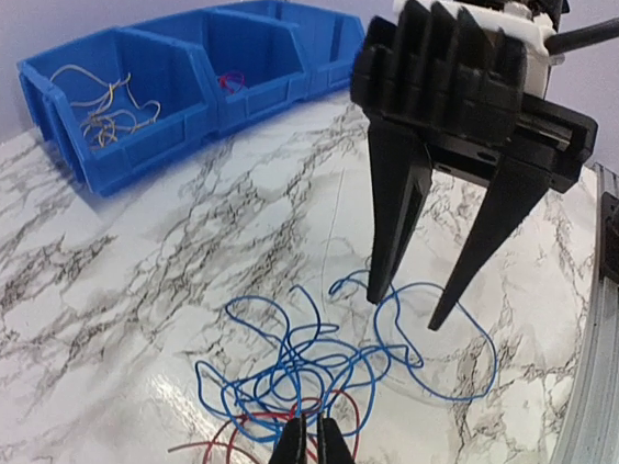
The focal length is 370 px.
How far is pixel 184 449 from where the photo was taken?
18.4cm

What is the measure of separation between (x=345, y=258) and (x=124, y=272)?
181mm

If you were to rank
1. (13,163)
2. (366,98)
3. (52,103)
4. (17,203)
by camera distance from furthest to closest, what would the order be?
(13,163), (17,203), (52,103), (366,98)

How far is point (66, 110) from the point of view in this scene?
25.9 centimetres

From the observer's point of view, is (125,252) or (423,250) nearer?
(125,252)

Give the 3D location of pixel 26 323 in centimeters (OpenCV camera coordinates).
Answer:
(-22.1, 7.0, 22.5)

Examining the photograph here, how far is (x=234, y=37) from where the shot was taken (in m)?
0.490

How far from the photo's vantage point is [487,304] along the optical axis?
278 mm

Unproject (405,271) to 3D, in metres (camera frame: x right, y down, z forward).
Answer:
(0.079, 0.032, 0.298)

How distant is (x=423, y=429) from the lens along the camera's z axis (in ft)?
0.669

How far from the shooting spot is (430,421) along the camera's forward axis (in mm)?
208

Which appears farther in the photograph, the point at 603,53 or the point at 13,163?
the point at 603,53

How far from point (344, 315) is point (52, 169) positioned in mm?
371

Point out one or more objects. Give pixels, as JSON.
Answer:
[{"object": "cables", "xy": [303, 374]}, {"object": "red wire", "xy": [231, 80]}]

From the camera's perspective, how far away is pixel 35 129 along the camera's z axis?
1.401ft

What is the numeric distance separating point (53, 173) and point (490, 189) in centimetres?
43.4

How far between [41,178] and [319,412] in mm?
389

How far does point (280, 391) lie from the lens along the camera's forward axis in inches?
8.58
